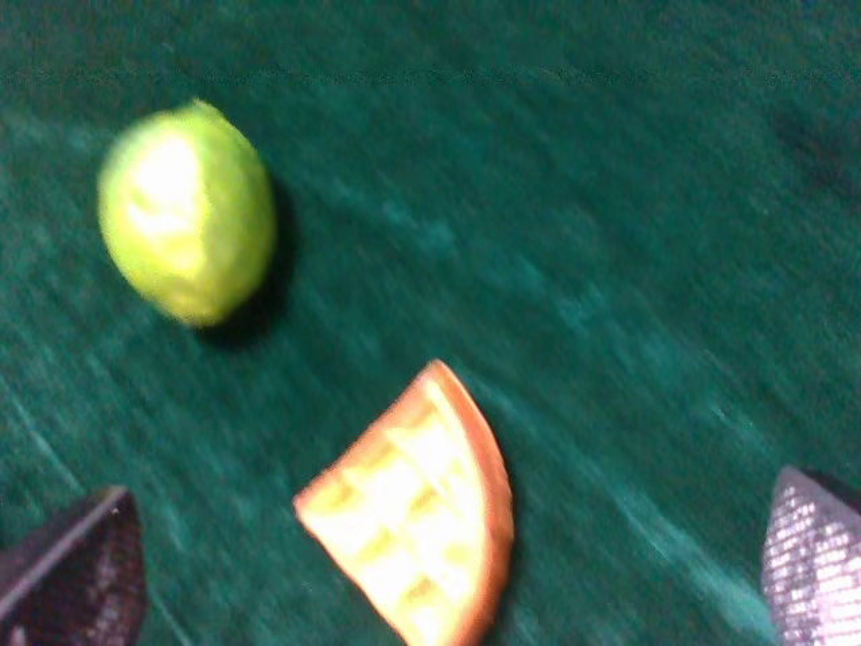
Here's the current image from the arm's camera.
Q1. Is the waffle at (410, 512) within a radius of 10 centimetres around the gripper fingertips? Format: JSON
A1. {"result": false}

